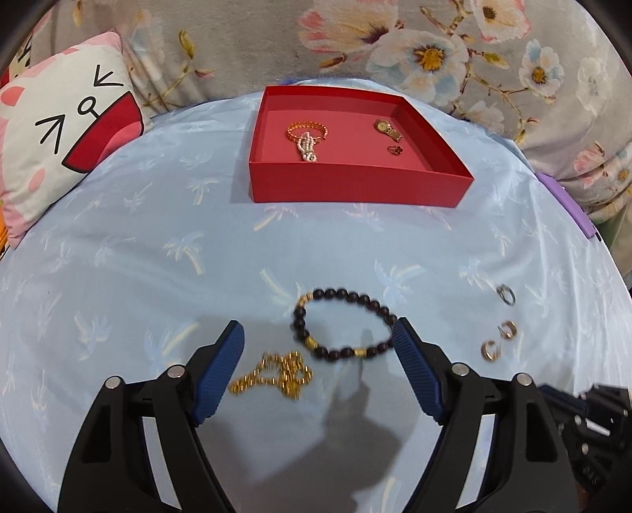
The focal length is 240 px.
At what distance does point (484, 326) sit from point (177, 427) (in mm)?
208

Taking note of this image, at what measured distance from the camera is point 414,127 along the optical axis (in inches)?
12.98

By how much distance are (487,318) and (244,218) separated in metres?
0.234

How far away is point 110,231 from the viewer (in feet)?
0.614

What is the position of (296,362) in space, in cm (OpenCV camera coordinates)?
(-1.2, 6.3, 13.4)

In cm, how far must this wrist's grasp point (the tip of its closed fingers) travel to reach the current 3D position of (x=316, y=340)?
2.4

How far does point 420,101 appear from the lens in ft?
1.303

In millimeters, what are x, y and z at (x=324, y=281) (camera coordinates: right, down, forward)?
(6, 19, 177)

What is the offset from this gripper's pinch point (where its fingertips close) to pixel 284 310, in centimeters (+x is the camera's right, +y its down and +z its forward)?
(-2.1, 0.2, 2.8)

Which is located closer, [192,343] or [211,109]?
[192,343]

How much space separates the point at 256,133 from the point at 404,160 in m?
0.201

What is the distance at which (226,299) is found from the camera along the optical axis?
159mm

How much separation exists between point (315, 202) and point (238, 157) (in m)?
0.135

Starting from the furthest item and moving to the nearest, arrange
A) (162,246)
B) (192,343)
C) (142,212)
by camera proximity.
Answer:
(142,212) > (162,246) > (192,343)

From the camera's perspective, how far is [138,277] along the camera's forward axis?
6.28 inches

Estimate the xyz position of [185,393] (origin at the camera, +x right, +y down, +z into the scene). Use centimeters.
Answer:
(-4.3, 4.6, 6.3)

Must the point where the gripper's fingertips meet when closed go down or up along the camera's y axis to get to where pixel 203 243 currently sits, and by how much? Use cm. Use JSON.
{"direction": "up", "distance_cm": 4.6}

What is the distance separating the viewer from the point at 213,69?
0.343m

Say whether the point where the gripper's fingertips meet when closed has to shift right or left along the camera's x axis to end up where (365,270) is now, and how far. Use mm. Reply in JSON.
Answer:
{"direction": "right", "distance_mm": 39}

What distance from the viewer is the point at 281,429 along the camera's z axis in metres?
0.108

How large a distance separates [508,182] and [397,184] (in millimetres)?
302

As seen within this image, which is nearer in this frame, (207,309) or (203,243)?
(207,309)

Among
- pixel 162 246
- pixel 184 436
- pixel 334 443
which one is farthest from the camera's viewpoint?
pixel 162 246

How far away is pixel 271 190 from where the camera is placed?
0.720ft

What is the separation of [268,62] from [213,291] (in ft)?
1.467

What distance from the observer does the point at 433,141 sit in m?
0.289

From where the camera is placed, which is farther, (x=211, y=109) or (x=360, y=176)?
(x=211, y=109)
